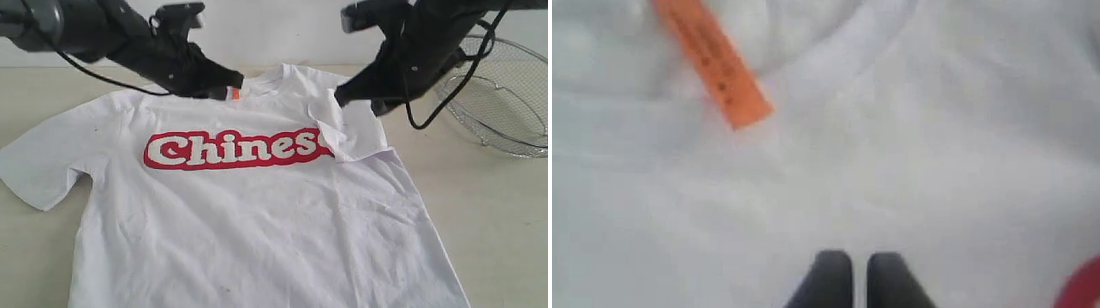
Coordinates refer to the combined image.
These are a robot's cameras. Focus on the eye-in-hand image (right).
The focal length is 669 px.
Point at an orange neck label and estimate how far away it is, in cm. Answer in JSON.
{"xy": [713, 56], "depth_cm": 19.7}
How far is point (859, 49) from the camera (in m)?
0.22
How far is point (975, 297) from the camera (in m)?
0.20
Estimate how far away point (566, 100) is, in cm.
18.9
